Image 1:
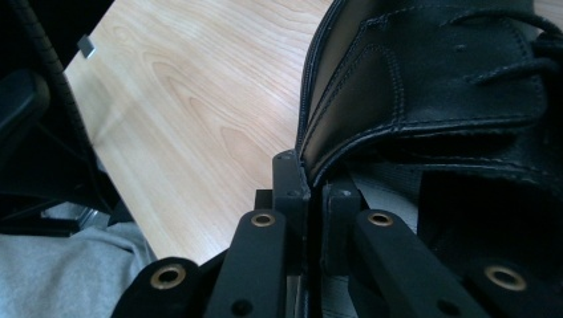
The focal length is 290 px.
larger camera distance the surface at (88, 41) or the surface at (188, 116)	The surface at (88, 41)
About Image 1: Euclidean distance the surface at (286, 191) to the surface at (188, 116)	232 mm
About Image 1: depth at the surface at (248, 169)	242 mm
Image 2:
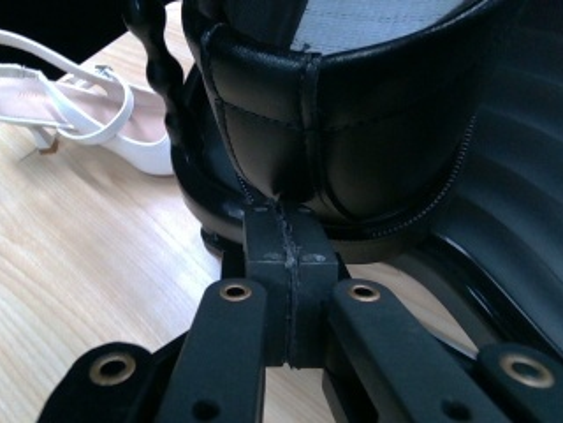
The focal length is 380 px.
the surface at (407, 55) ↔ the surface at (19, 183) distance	361 mm
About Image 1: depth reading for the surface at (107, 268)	267 mm
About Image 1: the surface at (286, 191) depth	84 mm
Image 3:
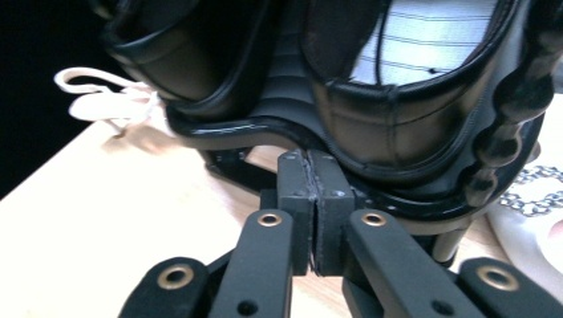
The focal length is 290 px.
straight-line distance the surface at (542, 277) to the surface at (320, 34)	216 mm
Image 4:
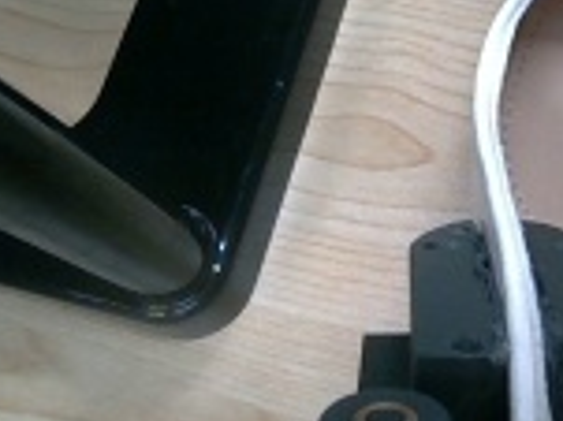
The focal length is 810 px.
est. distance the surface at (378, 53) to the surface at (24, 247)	77 mm
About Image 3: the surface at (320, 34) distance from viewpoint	136 mm
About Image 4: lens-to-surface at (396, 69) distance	162 mm
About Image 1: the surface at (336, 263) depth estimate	83 mm
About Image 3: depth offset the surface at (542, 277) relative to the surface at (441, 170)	48 mm
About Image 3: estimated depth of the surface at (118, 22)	188 mm
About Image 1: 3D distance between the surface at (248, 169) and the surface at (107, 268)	164 mm
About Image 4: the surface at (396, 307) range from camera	146 mm
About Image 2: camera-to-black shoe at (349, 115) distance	80 mm
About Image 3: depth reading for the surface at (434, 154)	134 mm
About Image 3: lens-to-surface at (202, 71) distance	194 mm
